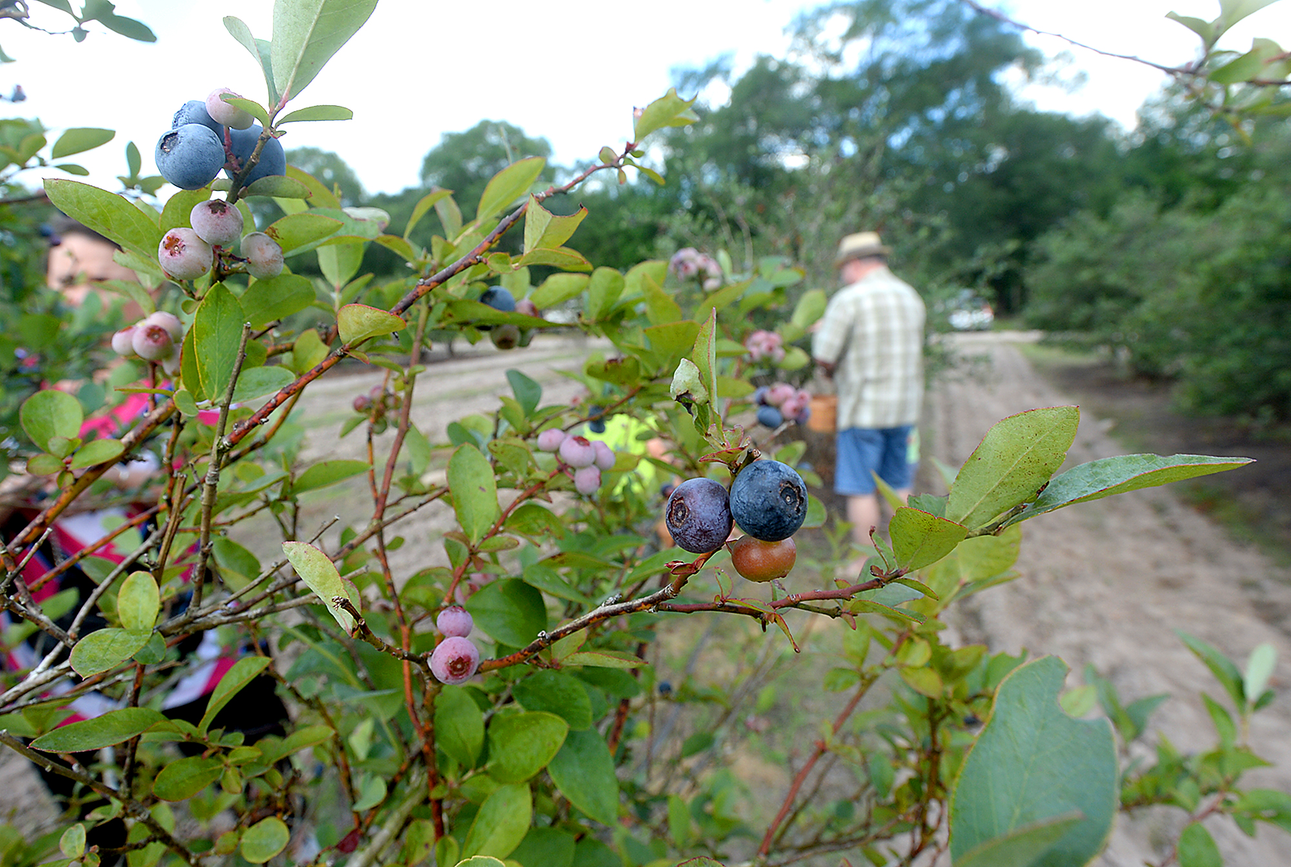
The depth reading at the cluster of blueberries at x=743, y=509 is 14.2 cm.
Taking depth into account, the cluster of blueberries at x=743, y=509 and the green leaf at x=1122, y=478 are 7.0 cm apart.
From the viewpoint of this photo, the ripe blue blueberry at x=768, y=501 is 14.1 cm away.
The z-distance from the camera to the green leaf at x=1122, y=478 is 13.3 cm.
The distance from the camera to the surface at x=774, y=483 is 14.2 cm.
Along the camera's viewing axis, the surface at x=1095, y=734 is 13.7 cm out.
